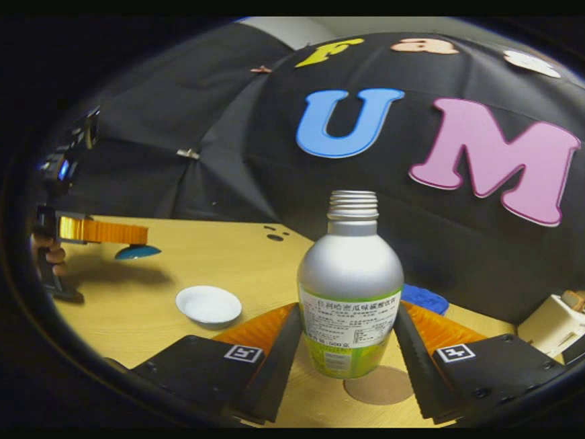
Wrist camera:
Q: distance between the point at <401, 125> and the point at <420, 132> in inches?
=> Approx. 2.0 in
Let me know the depth of the point at <497, 284>. I need it in inches.
=> Approx. 11.0 in
please estimate depth for the point at <289, 354>
I need it in inches.
=> Approx. 3.5 in
Of the two, the point at <420, 132> and the point at <275, 375>, which one is farther back?
=> The point at <420, 132>
Which one is closer to the lens, the point at <326, 113> or the point at <380, 324>, in this image?
=> The point at <380, 324>
How far from the camera would you say the point at <401, 125> is in inches?
=> Approx. 15.3 in
